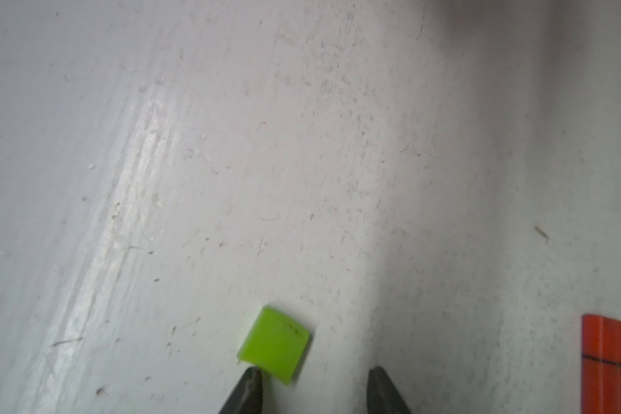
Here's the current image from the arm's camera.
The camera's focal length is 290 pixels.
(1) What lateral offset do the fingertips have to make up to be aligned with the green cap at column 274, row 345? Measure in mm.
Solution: 14 mm to the left
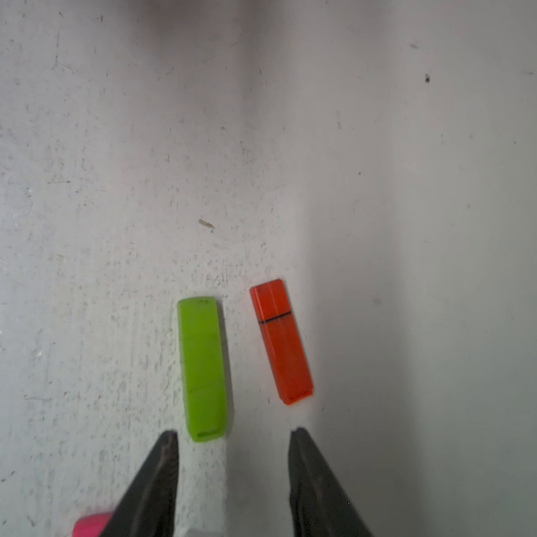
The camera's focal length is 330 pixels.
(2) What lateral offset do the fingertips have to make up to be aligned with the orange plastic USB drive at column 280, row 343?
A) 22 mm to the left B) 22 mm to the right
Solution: B
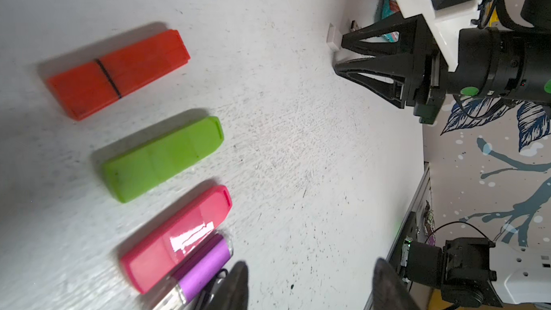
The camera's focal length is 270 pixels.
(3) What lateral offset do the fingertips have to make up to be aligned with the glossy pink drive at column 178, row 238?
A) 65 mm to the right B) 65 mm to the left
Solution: B
